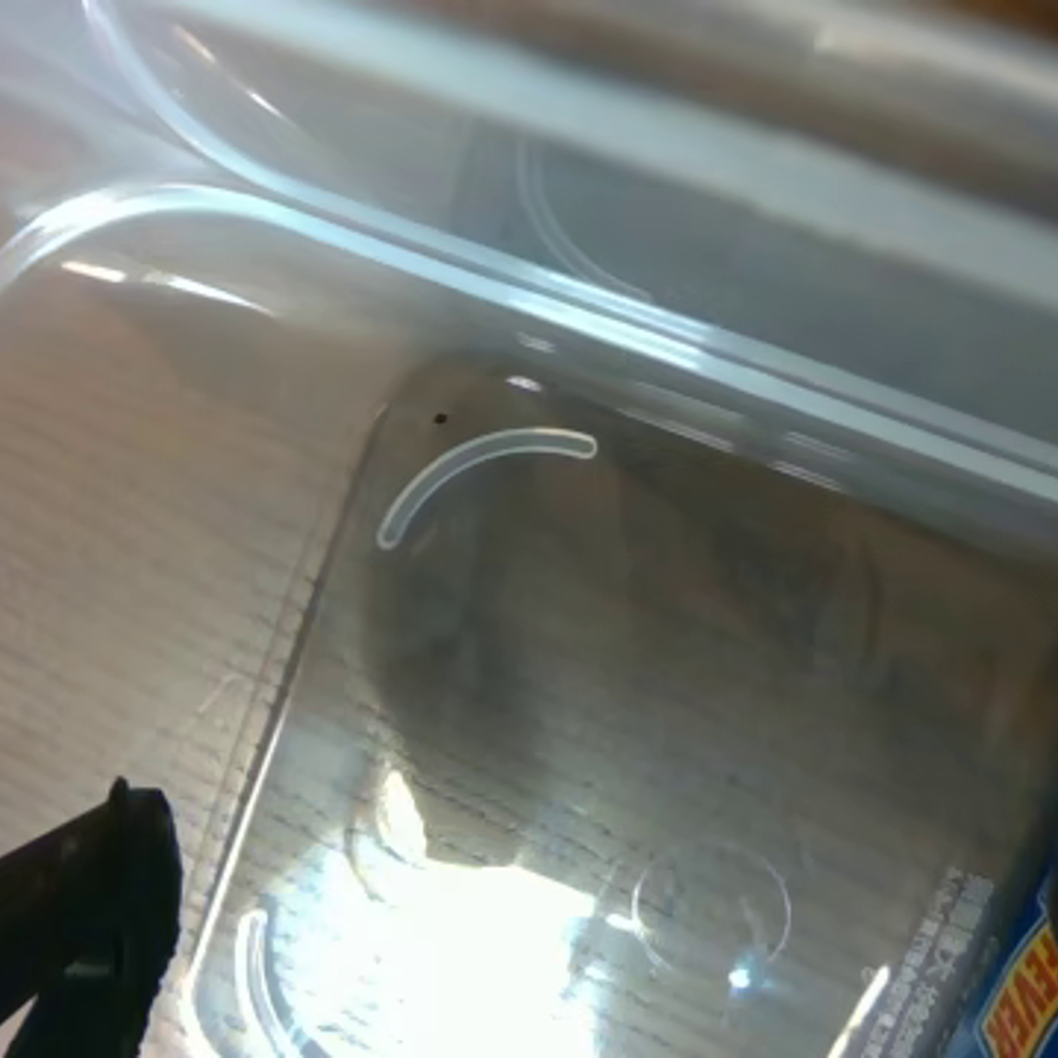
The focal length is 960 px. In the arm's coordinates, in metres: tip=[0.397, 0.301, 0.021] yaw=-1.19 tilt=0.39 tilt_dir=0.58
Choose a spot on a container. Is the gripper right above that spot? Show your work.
Container: at (583, 468)
Going straight down, the gripper lands at: (635, 782)
Gap right in the picture ≈ -0.006 m
Gap up in the picture ≈ 0.040 m
Picture right, in the arm's axes = (cos(yaw), sin(yaw)) = (cos(-1.19), sin(-1.19)) = (0.372, -0.928)
Picture up, in the arm's axes = (-sin(yaw), cos(yaw)) = (0.928, 0.372)
Move = gap right × picture right + gap up × picture up = -0.006 × (0.372, -0.928) + 0.040 × (0.928, 0.372) = (0.035, 0.020) m
New position = tip + move = (0.397, 0.301) + (0.035, 0.020) = (0.432, 0.321) m
Distance to move = √(0.035² + 0.020²) = 0.040 m
Lined up (within 0.02 m)? 0.040 ≥ 0.02, so no
